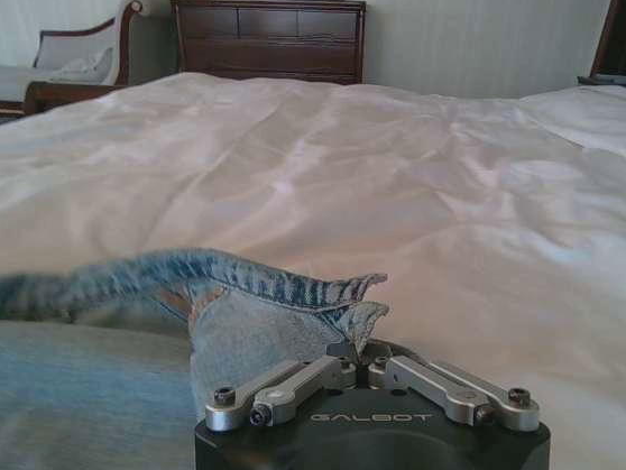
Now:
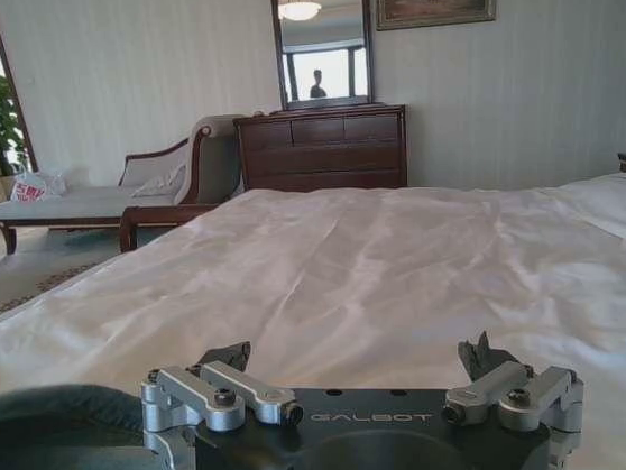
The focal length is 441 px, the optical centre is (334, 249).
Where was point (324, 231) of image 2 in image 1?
[261, 115]
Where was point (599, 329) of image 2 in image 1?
[559, 224]
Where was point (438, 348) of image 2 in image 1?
[378, 235]
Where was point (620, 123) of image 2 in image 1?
[582, 50]
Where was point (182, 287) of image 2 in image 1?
[78, 158]
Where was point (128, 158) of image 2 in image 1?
[43, 34]
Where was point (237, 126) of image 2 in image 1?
[174, 6]
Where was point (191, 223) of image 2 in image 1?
[104, 98]
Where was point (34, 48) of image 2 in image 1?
out of view
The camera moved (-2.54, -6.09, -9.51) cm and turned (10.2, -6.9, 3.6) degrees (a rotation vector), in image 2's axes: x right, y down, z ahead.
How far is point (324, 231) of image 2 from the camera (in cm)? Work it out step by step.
In image 1: (261, 115)
Lens distortion: small
Corrected for the turn = (261, 115) rotated by (-10.2, 6.9, -3.6) degrees = (311, 201)
Shift in y = 201 − 231 = -30 px
Pixels from centre = 201 − 249 = -48 px
Depth = (focal length × move down − pixels from centre × move ahead) ÷ shift = (441 × (-6.09) − (-48) × (-9.51)) ÷ (-30) = (-2685.69 − 456.48) ÷ (-30) = -3142.17 ÷ (-30) = 104.7 cm
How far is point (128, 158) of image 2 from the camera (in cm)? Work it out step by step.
In image 1: (43, 34)
Lens distortion: small
Corrected for the turn = (43, 34) rotated by (-10.2, 6.9, -3.6) degrees = (120, 149)
Shift in y = 149 − 158 = -9 px, too small to triangulate
Depth ≈ 362.1 cm
